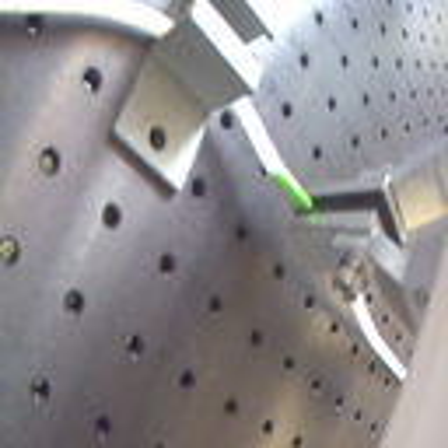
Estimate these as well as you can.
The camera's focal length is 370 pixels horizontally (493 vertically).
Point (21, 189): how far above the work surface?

About 0 mm.

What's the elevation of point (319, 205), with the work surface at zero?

About 25 mm.

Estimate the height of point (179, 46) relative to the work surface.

About 15 mm.

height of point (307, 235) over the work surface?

About 29 mm.

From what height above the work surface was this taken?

About 118 mm.

